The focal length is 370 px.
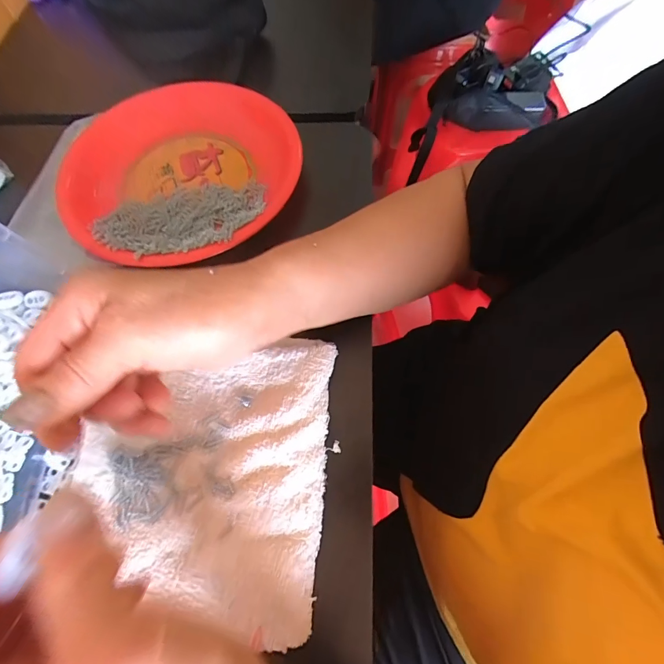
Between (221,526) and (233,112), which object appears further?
(233,112)

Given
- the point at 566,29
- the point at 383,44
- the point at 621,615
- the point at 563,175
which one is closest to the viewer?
the point at 621,615

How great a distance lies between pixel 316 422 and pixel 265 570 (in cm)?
9.0

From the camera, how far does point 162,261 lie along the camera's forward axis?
30.8 centimetres

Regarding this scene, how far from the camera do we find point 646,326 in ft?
0.969

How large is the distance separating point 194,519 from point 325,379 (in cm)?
12.4

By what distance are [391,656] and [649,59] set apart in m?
1.672

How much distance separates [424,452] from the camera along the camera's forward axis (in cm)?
41.3

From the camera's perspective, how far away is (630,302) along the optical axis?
0.300 meters

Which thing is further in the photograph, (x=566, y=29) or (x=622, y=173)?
(x=566, y=29)

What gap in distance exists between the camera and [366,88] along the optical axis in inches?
39.69

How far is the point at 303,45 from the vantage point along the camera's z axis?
89.1cm

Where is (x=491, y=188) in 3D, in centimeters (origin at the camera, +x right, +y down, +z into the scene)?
(12.8, -11.5, 29.6)

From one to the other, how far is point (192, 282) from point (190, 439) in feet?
0.409

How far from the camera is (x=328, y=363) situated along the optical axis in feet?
0.895

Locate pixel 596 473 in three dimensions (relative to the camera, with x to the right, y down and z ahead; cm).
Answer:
(12.8, 6.8, 17.9)

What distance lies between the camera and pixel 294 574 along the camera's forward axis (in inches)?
8.57

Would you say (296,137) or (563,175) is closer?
(563,175)

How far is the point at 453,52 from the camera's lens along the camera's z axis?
0.994m

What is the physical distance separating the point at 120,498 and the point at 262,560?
0.346 ft

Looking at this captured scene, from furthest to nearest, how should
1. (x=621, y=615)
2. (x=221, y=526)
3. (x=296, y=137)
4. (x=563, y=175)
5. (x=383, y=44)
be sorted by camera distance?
(x=383, y=44) > (x=296, y=137) > (x=563, y=175) > (x=221, y=526) > (x=621, y=615)

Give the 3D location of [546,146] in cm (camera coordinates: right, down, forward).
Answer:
(15.3, -13.2, 26.3)

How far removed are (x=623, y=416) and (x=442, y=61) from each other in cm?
114.9
